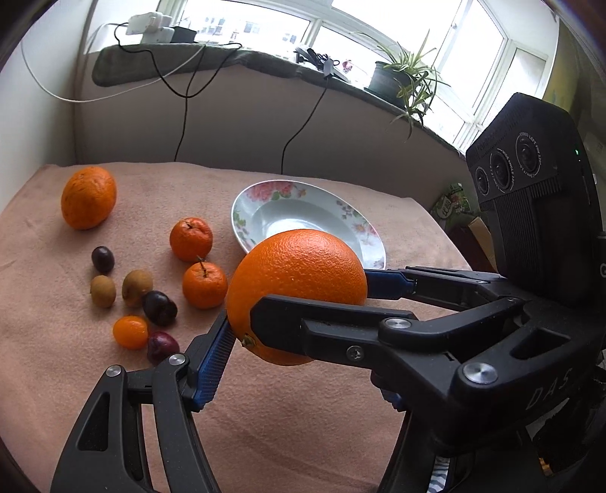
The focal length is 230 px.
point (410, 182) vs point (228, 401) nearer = Point (228, 401)
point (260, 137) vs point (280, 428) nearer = Point (280, 428)
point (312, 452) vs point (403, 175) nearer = Point (312, 452)
